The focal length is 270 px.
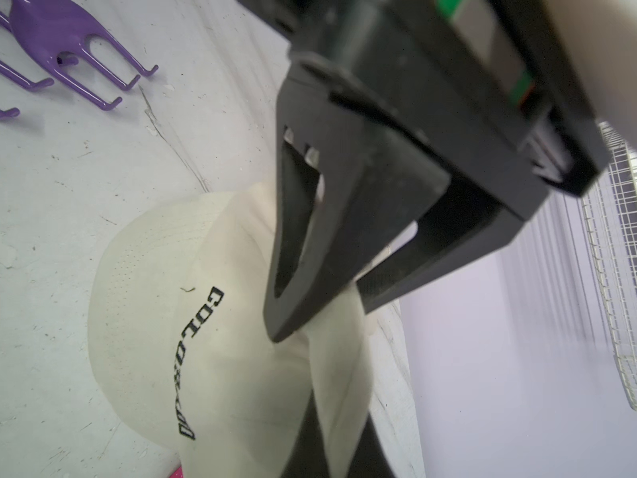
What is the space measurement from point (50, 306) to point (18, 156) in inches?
4.28

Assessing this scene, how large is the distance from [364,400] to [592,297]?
50.2 cm

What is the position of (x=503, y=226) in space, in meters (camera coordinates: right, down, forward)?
(0.050, -0.003, 0.070)

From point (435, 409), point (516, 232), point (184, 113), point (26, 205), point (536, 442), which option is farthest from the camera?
point (435, 409)

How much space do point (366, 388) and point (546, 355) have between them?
51.8 centimetres

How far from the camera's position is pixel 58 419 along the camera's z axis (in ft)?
0.697

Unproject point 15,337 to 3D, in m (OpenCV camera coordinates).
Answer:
(-0.214, 0.065, 0.204)

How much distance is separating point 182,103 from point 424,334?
1.851 feet

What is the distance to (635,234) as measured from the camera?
33.4cm

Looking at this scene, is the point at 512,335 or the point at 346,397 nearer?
the point at 346,397

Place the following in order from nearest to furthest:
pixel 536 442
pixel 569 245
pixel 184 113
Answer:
1. pixel 184 113
2. pixel 569 245
3. pixel 536 442

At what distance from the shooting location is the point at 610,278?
1.190ft

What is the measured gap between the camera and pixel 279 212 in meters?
0.098

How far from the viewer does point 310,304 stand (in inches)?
3.19

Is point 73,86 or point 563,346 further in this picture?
point 563,346

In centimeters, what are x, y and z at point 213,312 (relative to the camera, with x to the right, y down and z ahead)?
(-5.6, 3.6, 14.8)

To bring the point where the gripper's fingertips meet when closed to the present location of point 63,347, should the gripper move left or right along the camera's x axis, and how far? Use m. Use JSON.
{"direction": "left", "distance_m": 0.202}

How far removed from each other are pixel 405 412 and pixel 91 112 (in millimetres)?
631

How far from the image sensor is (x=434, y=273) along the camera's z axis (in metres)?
0.081

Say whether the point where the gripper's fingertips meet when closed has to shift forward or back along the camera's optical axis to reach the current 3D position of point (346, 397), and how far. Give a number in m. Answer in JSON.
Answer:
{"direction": "back", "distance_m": 0.023}

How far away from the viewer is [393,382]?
0.514m

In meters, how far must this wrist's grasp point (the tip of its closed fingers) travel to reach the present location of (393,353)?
0.480

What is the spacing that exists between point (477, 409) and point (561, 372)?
16.0cm

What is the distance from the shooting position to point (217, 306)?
5.85 inches

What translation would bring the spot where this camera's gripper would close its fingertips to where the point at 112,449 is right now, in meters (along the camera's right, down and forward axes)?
(-0.173, 0.110, 0.135)

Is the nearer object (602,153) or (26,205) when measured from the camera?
(602,153)

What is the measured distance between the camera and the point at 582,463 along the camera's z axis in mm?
393
